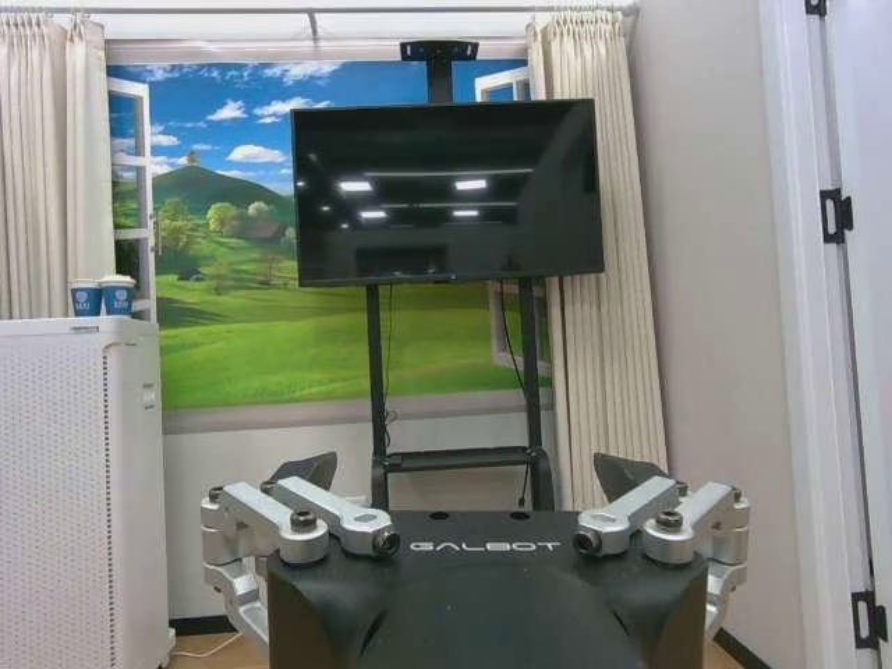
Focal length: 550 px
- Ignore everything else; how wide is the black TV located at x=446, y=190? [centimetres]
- The physical width of the black TV located at x=446, y=190 comes out to 56 cm.
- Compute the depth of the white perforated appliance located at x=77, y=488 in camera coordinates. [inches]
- The estimated depth of the white perforated appliance located at x=77, y=488 from the camera is 54 in.
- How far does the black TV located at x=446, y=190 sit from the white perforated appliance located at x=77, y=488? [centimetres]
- Going straight from the white perforated appliance located at x=77, y=488 to the black TV located at x=446, y=190 covers 131 cm.
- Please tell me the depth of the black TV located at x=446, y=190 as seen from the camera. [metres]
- The depth of the black TV located at x=446, y=190 is 1.71 m.
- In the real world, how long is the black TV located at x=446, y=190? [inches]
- The longest side of the black TV located at x=446, y=190 is approximately 37 in.
